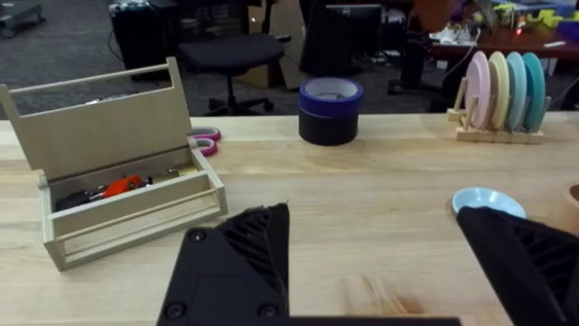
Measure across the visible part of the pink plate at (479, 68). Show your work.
Actual size: about 10.7 cm
Opposite edges: (474, 125), (481, 51)
Size in pixels = sqrt((481 - 474)^2 + (125 - 51)^2) = 74 px
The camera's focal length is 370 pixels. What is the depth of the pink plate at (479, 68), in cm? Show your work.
Depth = focal length * actual size / size in pixels = 370 * 10.7 / 74 = 53.5 cm
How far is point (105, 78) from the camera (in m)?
0.440
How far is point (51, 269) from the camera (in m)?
0.385
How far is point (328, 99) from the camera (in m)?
0.535
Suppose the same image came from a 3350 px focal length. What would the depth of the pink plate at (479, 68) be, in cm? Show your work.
Depth = focal length * actual size / size in pixels = 3350 * 10.7 / 74 = 484.4 cm
